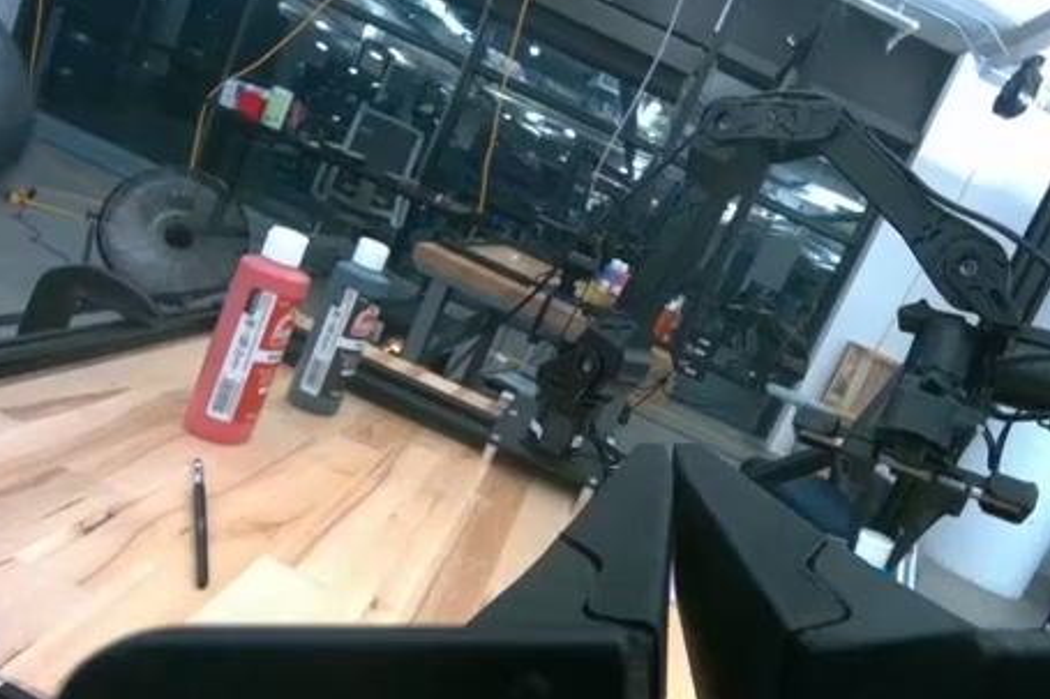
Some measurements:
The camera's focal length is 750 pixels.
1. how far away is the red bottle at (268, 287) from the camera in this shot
Roughly 531 mm from the viewpoint.
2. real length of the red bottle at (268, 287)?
My estimate is 164 mm.
